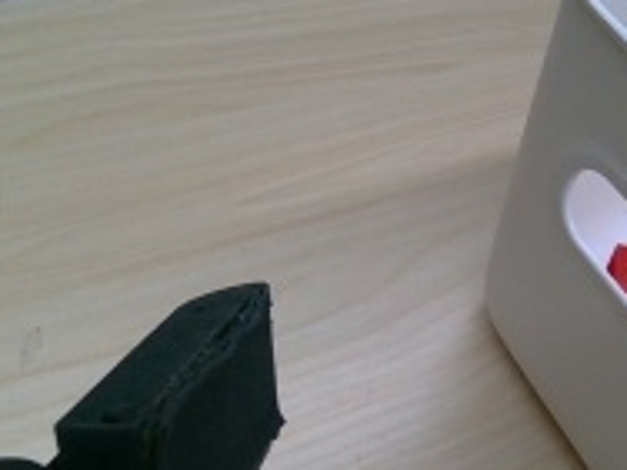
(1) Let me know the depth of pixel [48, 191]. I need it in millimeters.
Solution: about 327 mm
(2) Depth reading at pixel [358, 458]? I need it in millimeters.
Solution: about 246 mm
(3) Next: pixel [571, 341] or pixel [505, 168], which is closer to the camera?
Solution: pixel [571, 341]
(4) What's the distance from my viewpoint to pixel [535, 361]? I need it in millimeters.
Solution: about 243 mm
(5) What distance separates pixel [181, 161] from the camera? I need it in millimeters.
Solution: about 342 mm
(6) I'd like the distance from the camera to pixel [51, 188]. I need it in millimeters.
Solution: about 328 mm
